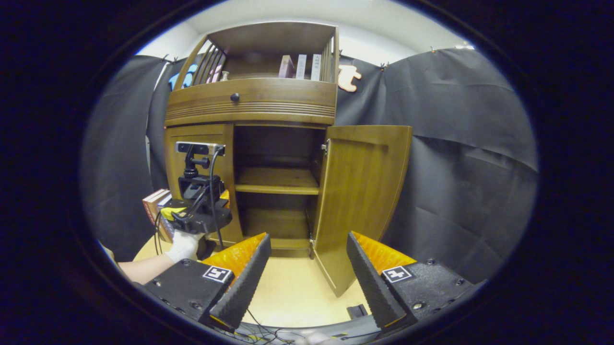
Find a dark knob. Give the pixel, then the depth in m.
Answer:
[234, 97], 0.337 m

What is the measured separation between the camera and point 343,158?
33.2 cm

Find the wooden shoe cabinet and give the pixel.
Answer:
[249, 110]

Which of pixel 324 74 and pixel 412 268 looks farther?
pixel 324 74

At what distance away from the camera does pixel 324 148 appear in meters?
0.425

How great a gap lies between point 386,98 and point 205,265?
4.417ft

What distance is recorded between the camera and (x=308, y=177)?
61.6cm

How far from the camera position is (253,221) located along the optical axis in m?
0.706

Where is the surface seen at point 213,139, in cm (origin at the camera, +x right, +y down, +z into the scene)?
(-27.9, -12.6, 37.7)

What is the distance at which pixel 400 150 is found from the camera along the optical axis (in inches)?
6.78

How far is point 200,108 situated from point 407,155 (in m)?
0.528

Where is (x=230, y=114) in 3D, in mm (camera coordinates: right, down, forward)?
(-219, -199, 361)

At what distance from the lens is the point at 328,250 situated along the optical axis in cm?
40.1

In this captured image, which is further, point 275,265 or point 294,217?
point 294,217

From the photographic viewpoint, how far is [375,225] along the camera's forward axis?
218 millimetres

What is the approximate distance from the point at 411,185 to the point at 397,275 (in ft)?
3.011

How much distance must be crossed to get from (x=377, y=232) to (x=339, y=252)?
0.172m

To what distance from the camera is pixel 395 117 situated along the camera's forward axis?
87.1 cm

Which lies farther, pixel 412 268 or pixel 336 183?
pixel 336 183
